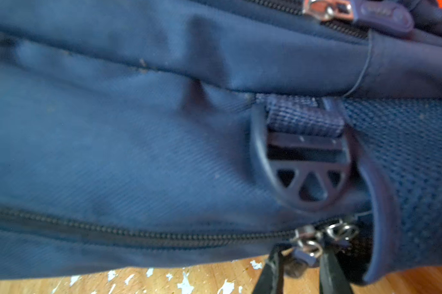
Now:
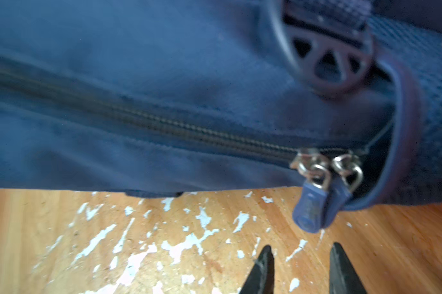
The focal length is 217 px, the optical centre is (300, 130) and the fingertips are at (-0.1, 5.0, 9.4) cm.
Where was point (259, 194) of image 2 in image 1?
[248, 257]
